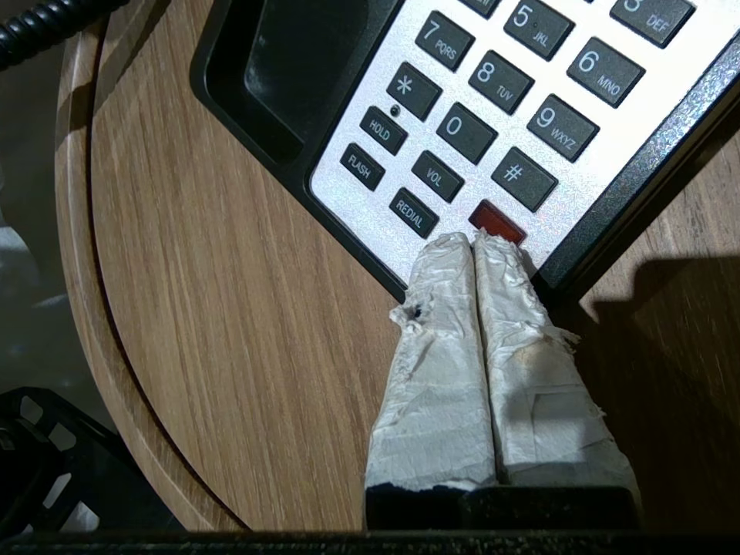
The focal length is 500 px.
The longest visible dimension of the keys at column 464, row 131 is 1.6 cm.
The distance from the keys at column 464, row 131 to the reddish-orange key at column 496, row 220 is 2.6 cm.
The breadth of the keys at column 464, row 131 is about 1.0 cm.
